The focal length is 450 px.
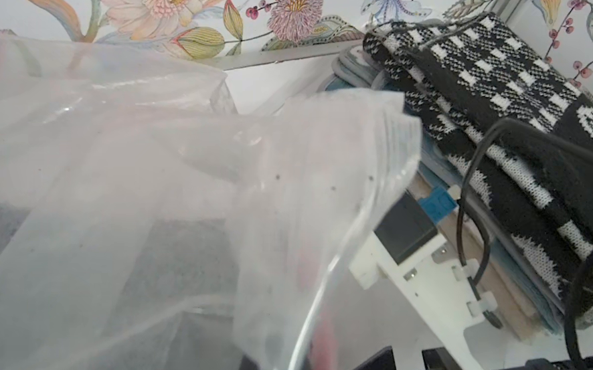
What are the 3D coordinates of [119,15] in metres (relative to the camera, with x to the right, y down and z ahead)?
(-0.190, -0.171, 0.456)

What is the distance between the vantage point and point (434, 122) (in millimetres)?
439

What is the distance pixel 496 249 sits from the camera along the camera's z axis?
1.350 feet

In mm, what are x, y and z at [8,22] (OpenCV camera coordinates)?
(-275, -145, 401)

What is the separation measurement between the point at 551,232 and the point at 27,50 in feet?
1.634

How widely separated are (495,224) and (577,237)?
0.195 feet

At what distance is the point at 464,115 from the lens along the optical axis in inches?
16.62

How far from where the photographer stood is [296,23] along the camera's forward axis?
0.607 m

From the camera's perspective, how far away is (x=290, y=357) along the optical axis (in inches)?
3.51

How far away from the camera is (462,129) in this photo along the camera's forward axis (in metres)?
0.424

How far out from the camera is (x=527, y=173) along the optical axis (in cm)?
39.9

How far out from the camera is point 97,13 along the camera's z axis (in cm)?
44.1

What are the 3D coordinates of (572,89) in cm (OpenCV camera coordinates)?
(30.7, -10.2, 50.4)

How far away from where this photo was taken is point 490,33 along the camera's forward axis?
52.7 cm
